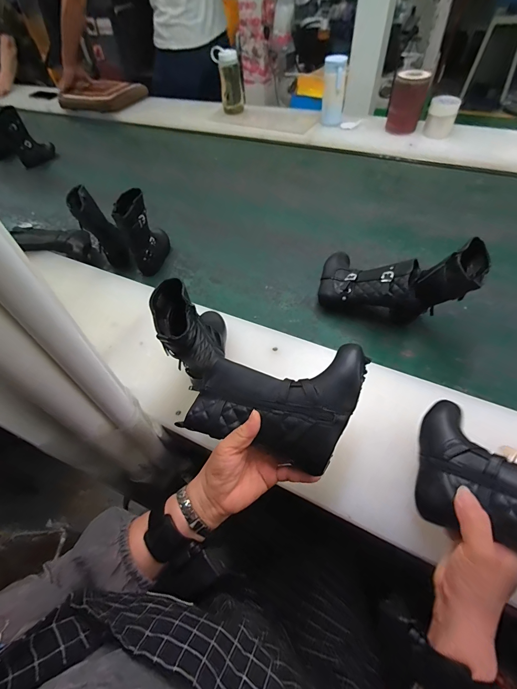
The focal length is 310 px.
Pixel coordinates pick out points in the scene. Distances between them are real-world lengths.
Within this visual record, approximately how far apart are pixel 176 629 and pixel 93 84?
80.61 inches

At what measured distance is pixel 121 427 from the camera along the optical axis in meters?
0.410

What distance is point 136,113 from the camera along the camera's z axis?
136.2 cm

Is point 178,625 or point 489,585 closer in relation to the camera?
point 178,625

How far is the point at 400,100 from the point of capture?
0.998 metres

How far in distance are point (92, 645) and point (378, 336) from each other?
0.569 meters

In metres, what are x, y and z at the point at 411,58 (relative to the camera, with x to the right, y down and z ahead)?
(0.896, -1.683, 1.832)

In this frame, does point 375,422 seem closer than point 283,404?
No

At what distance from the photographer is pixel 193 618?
0.803ft

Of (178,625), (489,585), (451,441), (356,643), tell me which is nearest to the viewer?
(178,625)

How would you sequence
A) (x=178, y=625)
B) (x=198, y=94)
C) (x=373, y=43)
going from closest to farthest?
(x=178, y=625), (x=373, y=43), (x=198, y=94)

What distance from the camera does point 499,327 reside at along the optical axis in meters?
0.615

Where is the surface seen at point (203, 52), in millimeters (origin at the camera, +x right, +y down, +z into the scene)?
(-250, -1331, 1420)

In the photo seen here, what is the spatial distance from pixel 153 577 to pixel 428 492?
319 millimetres

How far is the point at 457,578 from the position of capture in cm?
29.0

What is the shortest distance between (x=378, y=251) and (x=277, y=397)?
0.568 metres

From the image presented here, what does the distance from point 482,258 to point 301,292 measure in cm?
33.2

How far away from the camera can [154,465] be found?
53.4 cm

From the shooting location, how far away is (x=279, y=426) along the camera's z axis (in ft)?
1.132

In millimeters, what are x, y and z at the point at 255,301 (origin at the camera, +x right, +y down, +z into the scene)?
(-8, -96, 699)

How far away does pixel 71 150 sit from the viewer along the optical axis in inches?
50.02

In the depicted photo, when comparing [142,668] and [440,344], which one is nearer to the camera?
[142,668]

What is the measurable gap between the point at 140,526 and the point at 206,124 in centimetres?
140.8
